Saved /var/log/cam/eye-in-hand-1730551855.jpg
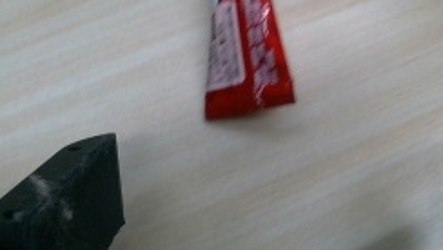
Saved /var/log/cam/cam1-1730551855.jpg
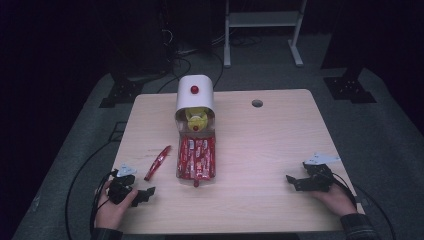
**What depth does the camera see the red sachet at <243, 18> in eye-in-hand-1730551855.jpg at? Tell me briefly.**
The depth is 4.6 in.

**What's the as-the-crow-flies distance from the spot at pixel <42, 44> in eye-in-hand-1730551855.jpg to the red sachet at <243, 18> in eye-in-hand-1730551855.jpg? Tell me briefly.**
Roughly 2.5 in in a straight line.

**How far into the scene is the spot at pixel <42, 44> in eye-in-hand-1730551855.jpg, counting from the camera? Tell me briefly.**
Depth: 5.1 in.

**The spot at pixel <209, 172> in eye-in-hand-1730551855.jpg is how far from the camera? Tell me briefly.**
I'd estimate 4.4 in.

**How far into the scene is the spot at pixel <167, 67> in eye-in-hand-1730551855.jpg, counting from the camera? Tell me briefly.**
4.9 in or so.

